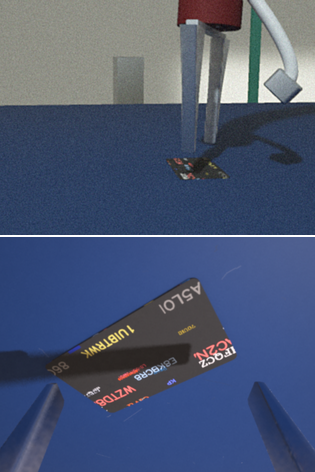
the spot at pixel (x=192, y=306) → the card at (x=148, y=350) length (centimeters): 3.1
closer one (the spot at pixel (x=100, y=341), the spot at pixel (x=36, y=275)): spot at pixel (x=36, y=275)
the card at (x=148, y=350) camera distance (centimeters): 11.1
